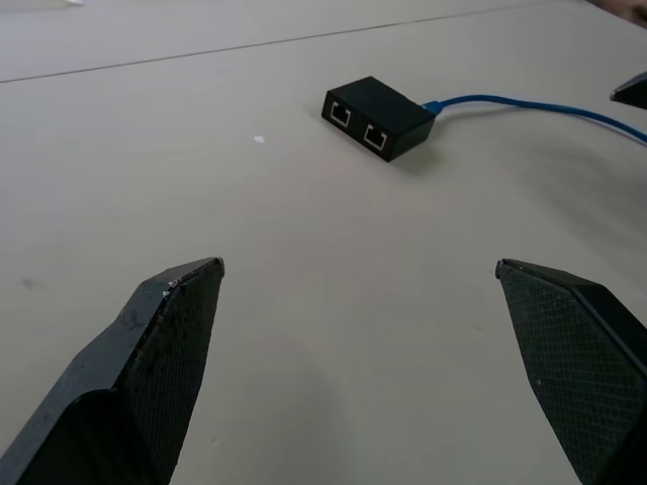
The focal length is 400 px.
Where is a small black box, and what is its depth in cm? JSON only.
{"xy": [365, 108], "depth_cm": 23.8}
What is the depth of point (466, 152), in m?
0.26
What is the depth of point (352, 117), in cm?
23.9
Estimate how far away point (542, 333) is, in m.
0.08
